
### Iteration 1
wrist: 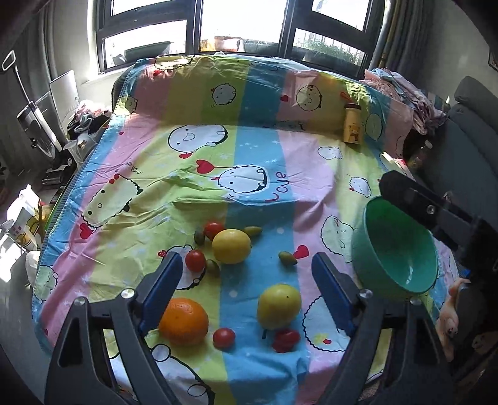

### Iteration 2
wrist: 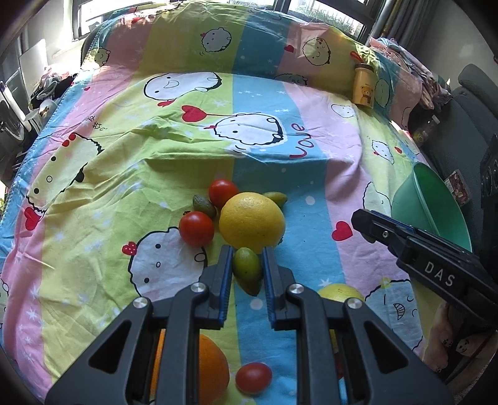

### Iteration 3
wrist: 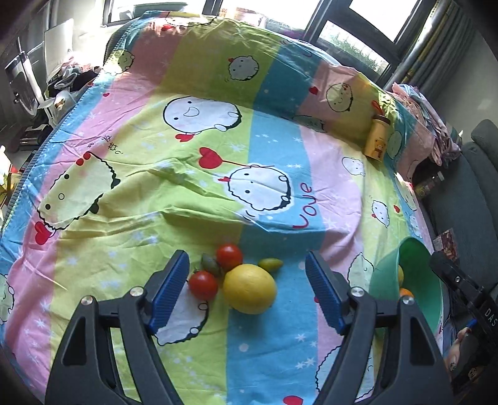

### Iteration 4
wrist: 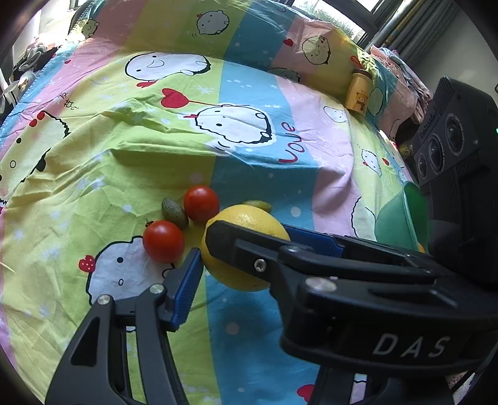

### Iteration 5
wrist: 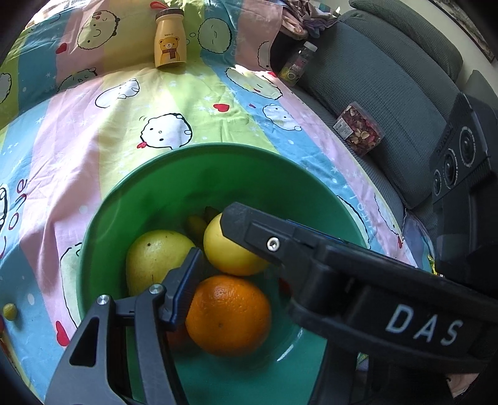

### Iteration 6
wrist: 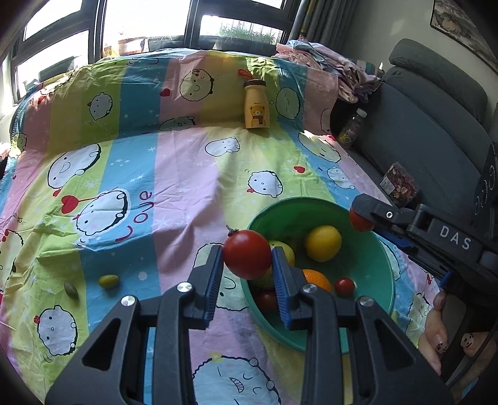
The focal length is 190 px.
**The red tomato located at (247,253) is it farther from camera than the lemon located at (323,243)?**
Nope

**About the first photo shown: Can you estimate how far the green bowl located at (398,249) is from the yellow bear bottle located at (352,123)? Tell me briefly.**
I get 16.3 in.

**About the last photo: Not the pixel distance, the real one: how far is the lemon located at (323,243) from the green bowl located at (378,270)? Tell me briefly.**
It's about 3.7 in.

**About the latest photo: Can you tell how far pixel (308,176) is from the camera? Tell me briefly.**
That's 16.3 in.

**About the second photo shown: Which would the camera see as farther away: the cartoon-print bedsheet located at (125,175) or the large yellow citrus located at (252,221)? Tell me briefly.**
the cartoon-print bedsheet

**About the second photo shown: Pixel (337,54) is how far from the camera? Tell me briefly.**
That's 15.3 in.

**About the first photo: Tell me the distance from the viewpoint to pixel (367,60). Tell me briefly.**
It's about 36.0 in away.

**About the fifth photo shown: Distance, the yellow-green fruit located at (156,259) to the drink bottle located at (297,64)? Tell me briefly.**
Roughly 23.5 in in a straight line.

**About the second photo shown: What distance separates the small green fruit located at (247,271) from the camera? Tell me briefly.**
4.3 in from the camera.

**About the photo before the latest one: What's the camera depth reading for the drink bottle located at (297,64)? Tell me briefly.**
Close to 17.5 in.

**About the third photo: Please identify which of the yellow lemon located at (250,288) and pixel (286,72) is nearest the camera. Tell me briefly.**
I'd say the yellow lemon located at (250,288).

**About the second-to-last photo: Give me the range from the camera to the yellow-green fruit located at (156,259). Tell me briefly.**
It's 4.2 in away.

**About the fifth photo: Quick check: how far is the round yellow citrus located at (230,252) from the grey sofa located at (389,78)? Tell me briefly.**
26.1 in

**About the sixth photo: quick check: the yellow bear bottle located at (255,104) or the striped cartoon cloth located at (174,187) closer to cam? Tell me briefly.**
That would be the striped cartoon cloth.

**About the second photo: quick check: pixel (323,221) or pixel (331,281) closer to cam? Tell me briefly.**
Pixel (331,281) sits closer.

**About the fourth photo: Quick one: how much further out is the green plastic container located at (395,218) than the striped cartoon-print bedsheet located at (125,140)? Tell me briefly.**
2.1 in behind.

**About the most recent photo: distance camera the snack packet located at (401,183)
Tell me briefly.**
Roughly 17.6 in from the viewpoint.

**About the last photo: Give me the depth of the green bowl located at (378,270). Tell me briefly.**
8.4 in, roughly.

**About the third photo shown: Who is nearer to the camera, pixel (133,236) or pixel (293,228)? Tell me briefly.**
Pixel (133,236).

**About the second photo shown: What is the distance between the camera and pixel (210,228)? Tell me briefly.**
About 6.6 in from the camera.

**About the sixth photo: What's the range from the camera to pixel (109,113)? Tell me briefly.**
14.5 in, roughly.

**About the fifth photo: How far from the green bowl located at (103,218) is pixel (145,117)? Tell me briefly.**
Approximately 7.4 in.

